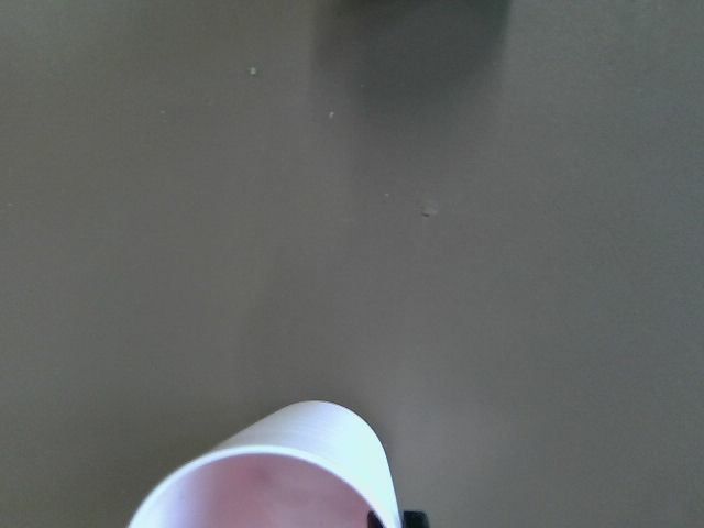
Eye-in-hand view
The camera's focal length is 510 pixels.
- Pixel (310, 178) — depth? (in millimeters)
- 218 millimeters
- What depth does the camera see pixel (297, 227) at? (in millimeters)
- 219 millimeters
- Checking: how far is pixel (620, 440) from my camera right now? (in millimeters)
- 186 millimeters
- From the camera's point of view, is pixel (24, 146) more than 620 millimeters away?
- no
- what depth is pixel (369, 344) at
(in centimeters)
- 21 centimeters
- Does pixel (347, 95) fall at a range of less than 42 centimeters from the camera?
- yes
